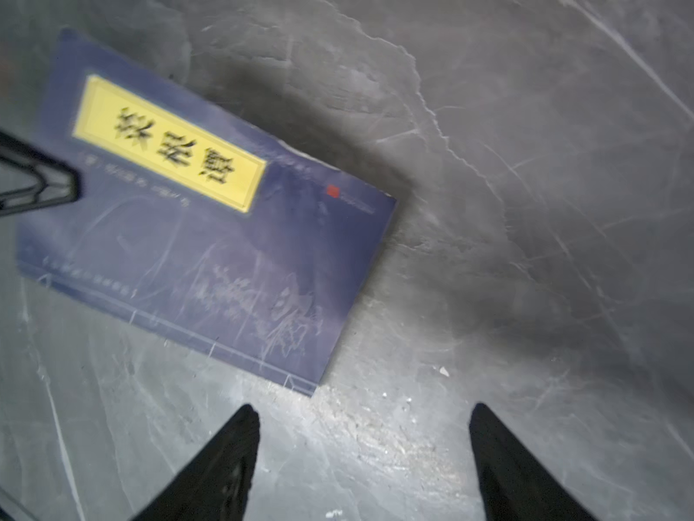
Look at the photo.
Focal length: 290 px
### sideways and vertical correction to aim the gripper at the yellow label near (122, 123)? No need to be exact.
Correction is 12 cm left and 7 cm up.

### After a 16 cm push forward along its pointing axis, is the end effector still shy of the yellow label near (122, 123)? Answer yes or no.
no

